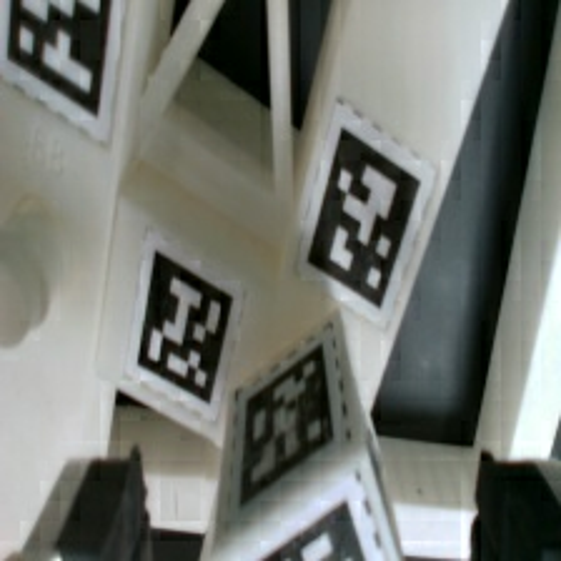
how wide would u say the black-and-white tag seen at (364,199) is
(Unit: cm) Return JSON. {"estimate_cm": 2.7}
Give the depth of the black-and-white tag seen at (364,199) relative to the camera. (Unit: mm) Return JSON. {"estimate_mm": 96}
